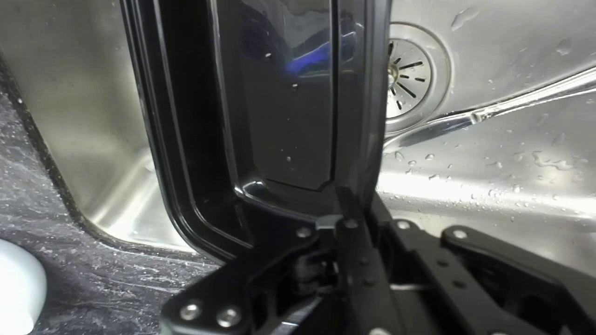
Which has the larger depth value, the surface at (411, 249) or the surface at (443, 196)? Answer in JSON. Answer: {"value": "surface at (443, 196)"}
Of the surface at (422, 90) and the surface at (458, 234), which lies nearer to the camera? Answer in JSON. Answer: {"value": "surface at (458, 234)"}
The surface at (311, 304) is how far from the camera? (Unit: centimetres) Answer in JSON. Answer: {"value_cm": 12.3}
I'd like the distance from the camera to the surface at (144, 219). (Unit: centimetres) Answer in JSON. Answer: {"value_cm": 36.0}
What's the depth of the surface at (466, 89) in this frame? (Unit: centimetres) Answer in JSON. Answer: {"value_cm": 32.4}
